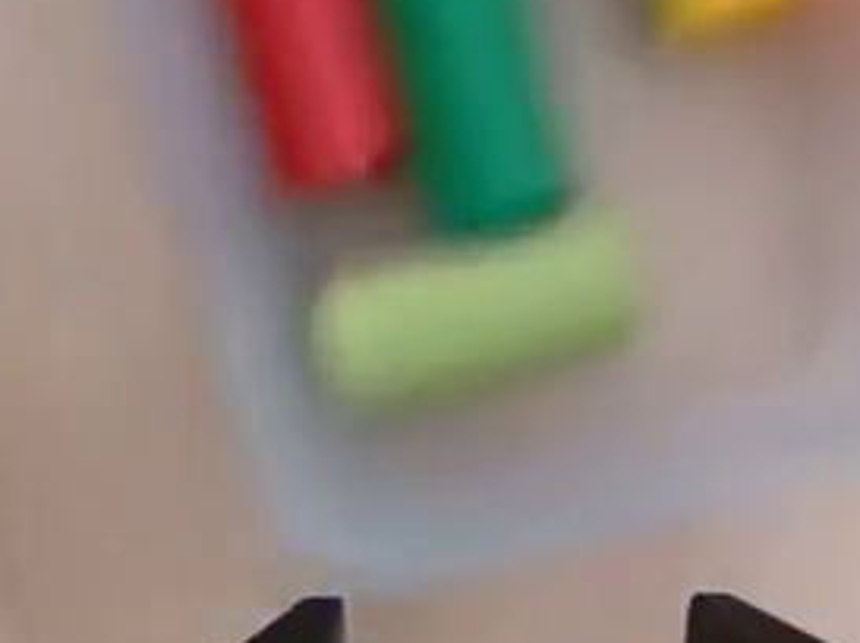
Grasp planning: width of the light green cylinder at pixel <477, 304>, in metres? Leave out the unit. 0.028
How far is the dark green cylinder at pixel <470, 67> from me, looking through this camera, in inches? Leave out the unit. 7.4
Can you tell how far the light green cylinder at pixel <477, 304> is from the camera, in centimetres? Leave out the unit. 19.5
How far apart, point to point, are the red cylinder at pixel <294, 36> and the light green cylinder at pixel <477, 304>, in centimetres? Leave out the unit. 6.0
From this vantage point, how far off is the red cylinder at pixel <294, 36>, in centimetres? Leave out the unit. 18.9
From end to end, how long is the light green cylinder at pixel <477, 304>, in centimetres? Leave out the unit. 6.5
